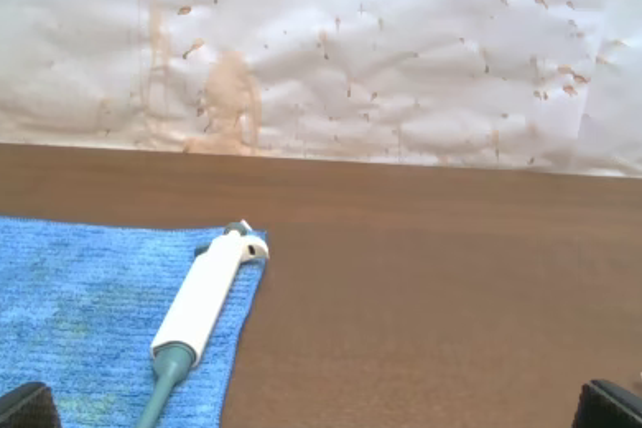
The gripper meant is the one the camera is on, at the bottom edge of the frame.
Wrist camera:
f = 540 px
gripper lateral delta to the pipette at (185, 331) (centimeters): left by 8.8
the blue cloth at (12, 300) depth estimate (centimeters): 38.1
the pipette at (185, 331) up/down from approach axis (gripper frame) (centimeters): down by 14.0
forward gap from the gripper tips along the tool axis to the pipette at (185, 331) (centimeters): 19.3
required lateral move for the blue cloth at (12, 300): left
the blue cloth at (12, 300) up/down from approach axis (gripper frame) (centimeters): down by 14.9
